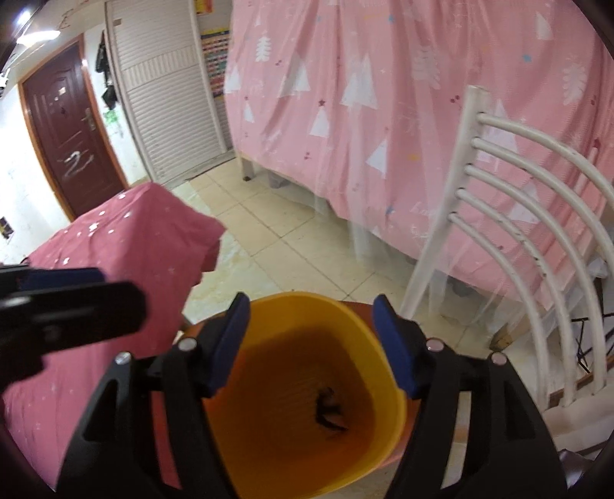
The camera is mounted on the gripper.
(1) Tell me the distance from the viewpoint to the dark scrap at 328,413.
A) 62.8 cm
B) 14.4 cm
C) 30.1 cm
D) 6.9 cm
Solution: C) 30.1 cm
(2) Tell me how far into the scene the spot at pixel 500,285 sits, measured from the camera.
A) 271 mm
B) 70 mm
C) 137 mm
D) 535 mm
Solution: D) 535 mm
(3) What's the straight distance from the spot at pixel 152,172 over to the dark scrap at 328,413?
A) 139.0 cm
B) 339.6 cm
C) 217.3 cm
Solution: C) 217.3 cm
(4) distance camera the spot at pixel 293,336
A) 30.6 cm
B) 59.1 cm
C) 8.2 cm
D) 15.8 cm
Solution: A) 30.6 cm
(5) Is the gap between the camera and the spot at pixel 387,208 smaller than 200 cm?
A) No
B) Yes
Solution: B) Yes
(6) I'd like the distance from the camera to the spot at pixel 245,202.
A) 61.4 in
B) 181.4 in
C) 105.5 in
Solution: A) 61.4 in
